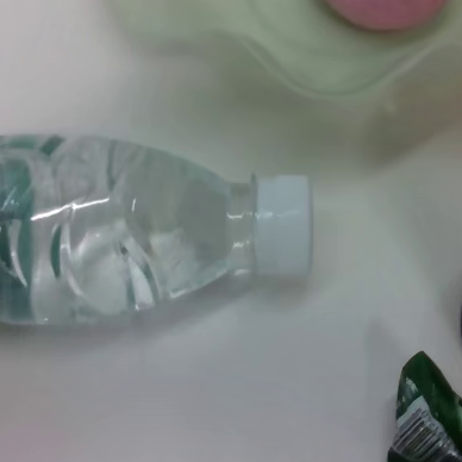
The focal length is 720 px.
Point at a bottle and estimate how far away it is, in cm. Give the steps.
Location: (25, 231)
Opposite edges: (105, 139), (105, 316)
Size in pixels = 316 - 139 = 177 px
True size ~ 5.5 cm
Distance = focal length * true size / size in pixels = 720 * 5.5 / 177 = 22.4 cm
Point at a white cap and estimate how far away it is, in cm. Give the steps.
Location: (285, 199)
Opposite edges: (283, 176), (283, 276)
Size in pixels = 276 - 176 = 100 px
True size ~ 3.2 cm
Distance = focal length * true size / size in pixels = 720 * 3.2 / 100 = 23.0 cm
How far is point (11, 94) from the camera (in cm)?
30.3
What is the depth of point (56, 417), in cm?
23.6
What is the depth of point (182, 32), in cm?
31.5
